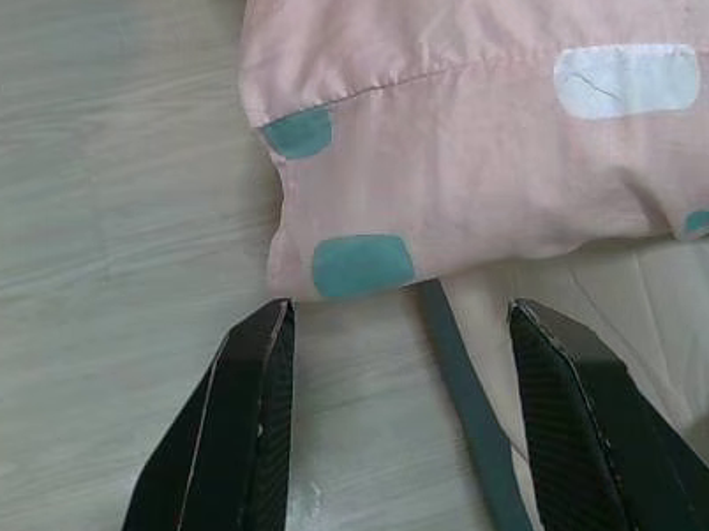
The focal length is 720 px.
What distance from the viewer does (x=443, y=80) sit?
24.1 centimetres

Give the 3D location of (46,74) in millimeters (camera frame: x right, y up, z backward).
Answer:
(-350, 217, -794)

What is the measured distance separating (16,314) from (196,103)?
29.8 cm

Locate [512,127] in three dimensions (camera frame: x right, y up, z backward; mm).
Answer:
(54, 47, -241)

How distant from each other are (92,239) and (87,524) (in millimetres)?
278

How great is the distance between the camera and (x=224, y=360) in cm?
9.0

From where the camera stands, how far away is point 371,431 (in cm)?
70.6

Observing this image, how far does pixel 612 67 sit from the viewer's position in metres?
0.23

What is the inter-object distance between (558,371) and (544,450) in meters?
0.01

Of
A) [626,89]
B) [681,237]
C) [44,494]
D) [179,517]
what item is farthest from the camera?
[44,494]

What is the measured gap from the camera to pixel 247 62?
0.903ft

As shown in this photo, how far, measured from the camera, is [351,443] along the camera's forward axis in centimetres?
69.9

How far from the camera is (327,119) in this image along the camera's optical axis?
258 mm

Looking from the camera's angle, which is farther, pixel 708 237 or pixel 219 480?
pixel 708 237

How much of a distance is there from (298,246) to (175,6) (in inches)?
26.04

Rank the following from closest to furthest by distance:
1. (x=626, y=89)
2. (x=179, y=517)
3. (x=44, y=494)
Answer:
1. (x=179, y=517)
2. (x=626, y=89)
3. (x=44, y=494)

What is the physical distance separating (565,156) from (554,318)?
154mm

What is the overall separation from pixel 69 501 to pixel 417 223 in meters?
0.55

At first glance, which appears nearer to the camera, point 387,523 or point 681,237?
point 681,237

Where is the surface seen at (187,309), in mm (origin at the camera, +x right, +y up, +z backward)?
(-170, -45, -726)

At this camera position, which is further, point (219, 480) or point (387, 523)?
point (387, 523)

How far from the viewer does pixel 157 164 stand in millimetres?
771

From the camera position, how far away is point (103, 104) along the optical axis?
78.7cm
